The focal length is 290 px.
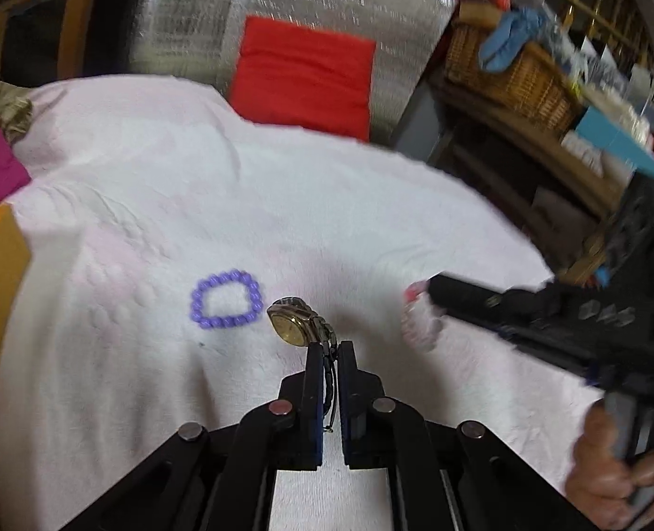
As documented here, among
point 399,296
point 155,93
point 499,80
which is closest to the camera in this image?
point 399,296

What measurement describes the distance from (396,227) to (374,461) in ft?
1.097

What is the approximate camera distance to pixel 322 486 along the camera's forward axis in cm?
13.1

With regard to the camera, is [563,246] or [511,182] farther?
[511,182]

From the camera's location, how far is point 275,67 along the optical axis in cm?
61.2

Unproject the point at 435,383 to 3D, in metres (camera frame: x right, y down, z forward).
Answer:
(0.090, 0.096, 0.212)

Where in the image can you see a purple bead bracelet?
[227,304]

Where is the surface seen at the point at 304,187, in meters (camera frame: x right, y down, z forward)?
(-0.030, -0.103, 0.371)

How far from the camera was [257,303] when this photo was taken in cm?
21.4

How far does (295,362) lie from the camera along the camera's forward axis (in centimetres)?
18.9

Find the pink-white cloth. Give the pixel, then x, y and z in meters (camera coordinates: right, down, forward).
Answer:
(231, 198), at (-0.106, -0.076, 0.306)

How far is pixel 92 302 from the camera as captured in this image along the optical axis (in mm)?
159

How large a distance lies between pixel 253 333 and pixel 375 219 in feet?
0.765

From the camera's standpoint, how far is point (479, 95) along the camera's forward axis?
597 millimetres

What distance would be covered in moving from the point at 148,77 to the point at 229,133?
0.225 meters

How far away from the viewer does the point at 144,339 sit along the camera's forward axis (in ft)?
0.521

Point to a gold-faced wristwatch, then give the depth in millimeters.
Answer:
(295, 324), 143 millimeters

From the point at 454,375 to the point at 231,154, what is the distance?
0.386 metres

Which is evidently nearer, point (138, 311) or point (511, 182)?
point (138, 311)

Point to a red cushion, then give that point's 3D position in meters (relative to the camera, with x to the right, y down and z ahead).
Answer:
[304,78], at (-0.056, -0.483, 0.634)

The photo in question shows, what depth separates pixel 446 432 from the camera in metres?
0.064
